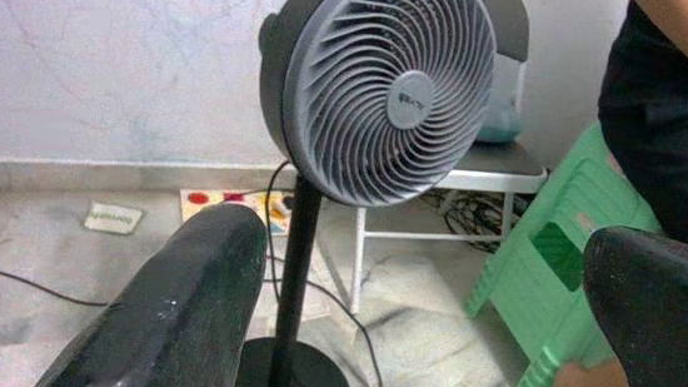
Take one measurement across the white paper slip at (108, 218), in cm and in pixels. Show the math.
True size ~ 11.1 cm
Endpoints: (88, 215), (137, 223)
Size in the image = sqrt((137 - 88)**2 + (223 - 215)**2) = 50 px
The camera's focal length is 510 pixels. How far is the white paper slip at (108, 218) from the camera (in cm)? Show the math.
Distance = focal length * true size / size in the image = 510 * 11.1 / 50 = 113.2 cm
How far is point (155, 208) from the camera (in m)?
1.26
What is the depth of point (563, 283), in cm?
102.2
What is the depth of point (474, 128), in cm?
59.7
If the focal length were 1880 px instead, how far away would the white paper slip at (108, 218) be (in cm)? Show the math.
Distance = focal length * true size / size in the image = 1880 * 11.1 / 50 = 417.4 cm
